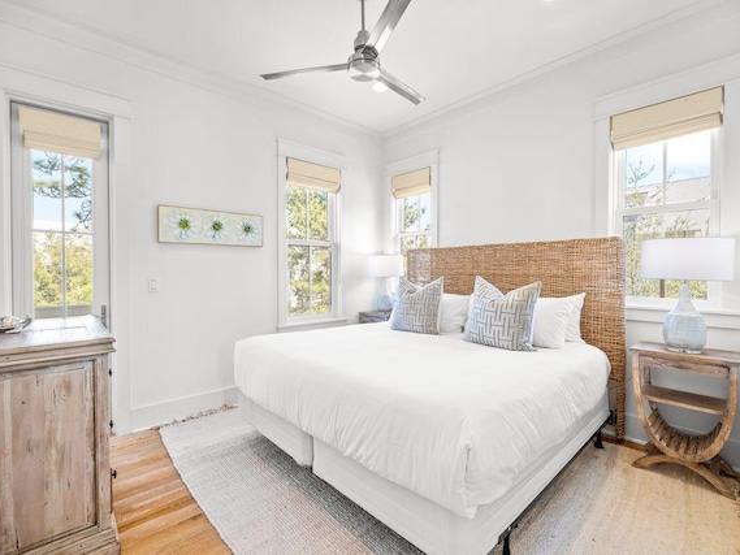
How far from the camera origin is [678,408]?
253cm

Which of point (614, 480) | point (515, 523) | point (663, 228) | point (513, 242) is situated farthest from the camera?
point (513, 242)

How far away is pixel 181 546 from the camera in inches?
64.8

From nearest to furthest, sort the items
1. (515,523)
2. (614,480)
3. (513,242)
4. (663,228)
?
(515,523), (614,480), (663,228), (513,242)

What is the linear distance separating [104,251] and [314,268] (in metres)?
1.99

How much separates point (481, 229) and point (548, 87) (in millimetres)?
1338

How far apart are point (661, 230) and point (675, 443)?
1464 millimetres

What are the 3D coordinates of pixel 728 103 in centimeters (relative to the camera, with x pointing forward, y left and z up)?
(234, -227, 110)

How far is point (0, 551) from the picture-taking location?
136 cm

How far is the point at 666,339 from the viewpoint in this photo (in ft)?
7.55

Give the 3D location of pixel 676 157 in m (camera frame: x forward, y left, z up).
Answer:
(2.64, -2.19, 0.85)

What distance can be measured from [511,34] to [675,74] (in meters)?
1.14

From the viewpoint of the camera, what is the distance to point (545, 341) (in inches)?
97.9

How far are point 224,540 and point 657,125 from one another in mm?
3670

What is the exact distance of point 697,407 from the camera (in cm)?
213

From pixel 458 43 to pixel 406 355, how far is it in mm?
2390

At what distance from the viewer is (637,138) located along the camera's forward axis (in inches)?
107

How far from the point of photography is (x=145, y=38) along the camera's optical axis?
2.72 meters

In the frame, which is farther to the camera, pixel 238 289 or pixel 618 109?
pixel 238 289

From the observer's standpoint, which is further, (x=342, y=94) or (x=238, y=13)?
(x=342, y=94)

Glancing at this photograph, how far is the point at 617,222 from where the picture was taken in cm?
290

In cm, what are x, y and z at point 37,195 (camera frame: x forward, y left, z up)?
(261, 239, 59)
